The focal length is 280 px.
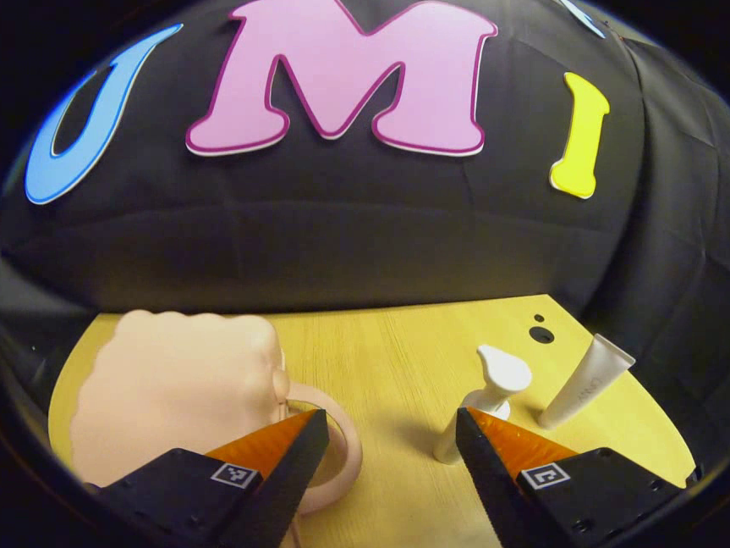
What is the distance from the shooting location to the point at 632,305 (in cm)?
51.2

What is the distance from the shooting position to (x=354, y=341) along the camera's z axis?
16.86 inches

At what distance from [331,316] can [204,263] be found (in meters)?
0.248

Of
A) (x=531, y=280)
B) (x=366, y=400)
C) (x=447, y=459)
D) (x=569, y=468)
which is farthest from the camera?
(x=531, y=280)

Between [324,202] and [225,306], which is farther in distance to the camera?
[225,306]

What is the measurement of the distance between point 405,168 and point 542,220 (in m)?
0.319

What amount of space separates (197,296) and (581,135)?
77.8cm

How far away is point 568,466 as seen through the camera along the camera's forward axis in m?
0.049

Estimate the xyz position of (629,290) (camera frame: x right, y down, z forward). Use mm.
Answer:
(774, 37, 520)

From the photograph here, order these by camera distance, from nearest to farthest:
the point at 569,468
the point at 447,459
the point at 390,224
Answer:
1. the point at 569,468
2. the point at 447,459
3. the point at 390,224

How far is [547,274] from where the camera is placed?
0.581 meters

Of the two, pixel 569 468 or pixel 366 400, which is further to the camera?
pixel 366 400

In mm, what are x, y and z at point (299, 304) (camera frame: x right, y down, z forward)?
(-121, 62, 491)

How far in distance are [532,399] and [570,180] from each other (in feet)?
1.504

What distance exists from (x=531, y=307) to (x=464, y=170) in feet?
1.295

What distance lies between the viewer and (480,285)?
0.558 m

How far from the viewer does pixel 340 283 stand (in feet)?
1.577

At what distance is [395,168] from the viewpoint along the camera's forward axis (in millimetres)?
340

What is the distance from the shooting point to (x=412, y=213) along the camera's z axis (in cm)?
40.2

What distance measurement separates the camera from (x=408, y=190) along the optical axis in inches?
14.55

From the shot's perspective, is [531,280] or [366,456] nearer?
[366,456]

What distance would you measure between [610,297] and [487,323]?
527mm

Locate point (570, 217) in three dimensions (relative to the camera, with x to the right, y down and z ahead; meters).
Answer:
(0.436, -0.150, 0.458)
